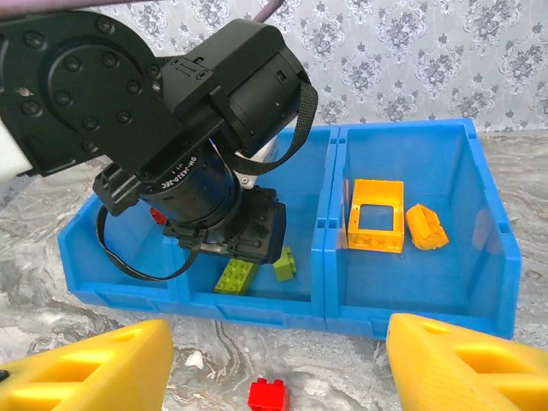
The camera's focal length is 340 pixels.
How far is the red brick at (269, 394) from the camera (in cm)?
29.6
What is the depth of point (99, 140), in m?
0.14
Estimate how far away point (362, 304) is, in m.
0.37
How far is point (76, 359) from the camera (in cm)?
7.1
